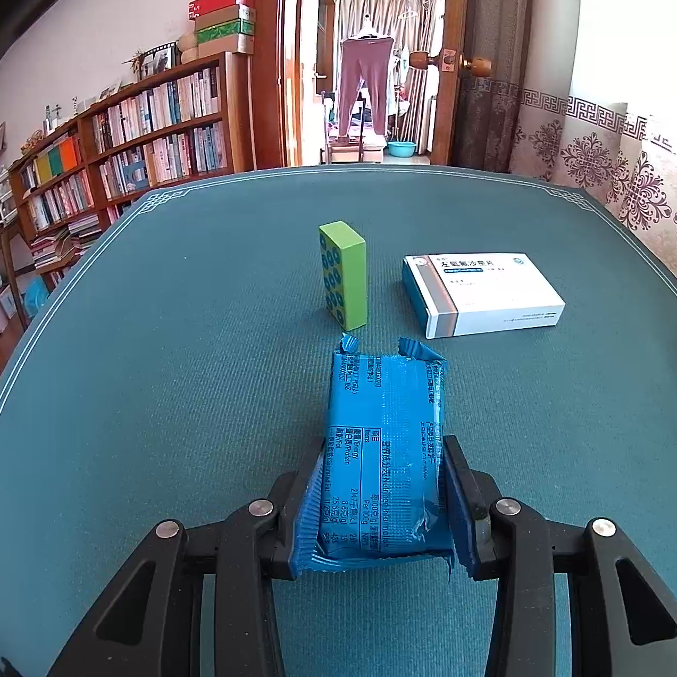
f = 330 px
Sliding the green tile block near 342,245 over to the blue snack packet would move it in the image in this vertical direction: down.
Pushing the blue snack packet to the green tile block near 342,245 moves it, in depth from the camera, farther
